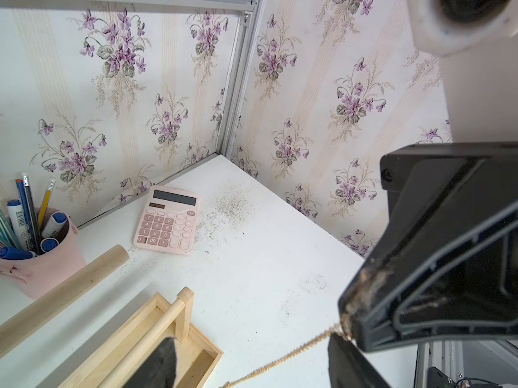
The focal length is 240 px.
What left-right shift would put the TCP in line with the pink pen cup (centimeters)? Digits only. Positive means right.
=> -31.4
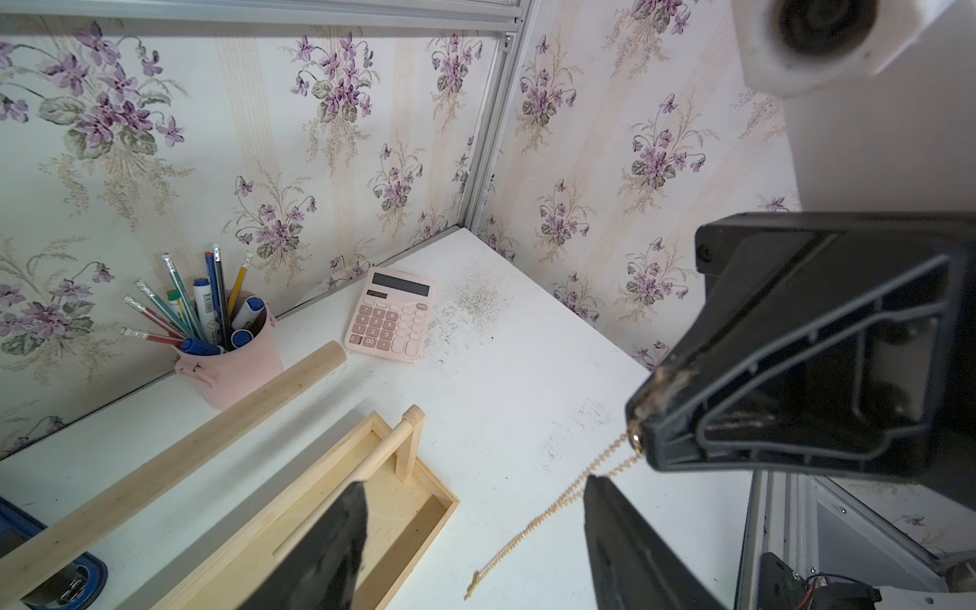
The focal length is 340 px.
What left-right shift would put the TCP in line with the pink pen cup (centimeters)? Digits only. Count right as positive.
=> -28.2
